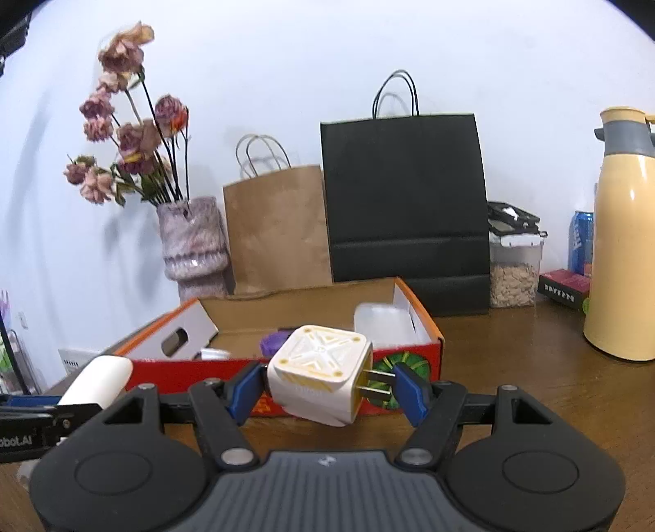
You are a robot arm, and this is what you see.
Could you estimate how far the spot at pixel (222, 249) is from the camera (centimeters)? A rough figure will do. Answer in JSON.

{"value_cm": 57}

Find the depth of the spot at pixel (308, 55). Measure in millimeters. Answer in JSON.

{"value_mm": 481}

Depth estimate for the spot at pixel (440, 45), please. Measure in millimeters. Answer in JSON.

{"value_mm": 430}

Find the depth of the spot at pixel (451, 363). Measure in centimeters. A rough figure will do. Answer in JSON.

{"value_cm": 33}

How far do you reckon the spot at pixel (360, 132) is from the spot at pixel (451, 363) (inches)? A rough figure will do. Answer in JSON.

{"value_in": 14}

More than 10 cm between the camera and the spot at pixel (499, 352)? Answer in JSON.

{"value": true}

